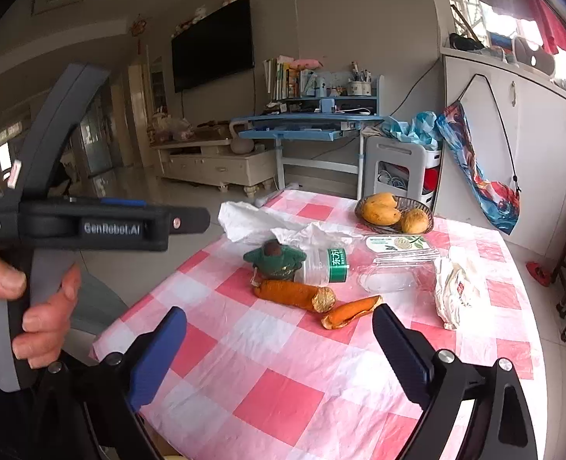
which is deeper pixel x=210, y=283 or pixel x=108, y=276 -> pixel x=108, y=276
Identify whichever of pixel x=446, y=343 and pixel x=187, y=243 lies farther from the camera. -> pixel x=187, y=243
Is pixel x=188, y=126 in excess of 1000 millimetres from the lens? Yes or no? -> yes
What's the depth to pixel x=427, y=295? Use mm. -> 247 millimetres
Estimate, in the real 3D scene, the distance from pixel x=446, y=343 to pixel x=427, y=295. Use mm. -> 74 millimetres
From where this photo was taken, how far away is pixel x=273, y=177? Use mm. -> 1809 millimetres
I want to know how far pixel x=273, y=177 is from pixel x=187, y=243. Use mm. -> 866 millimetres
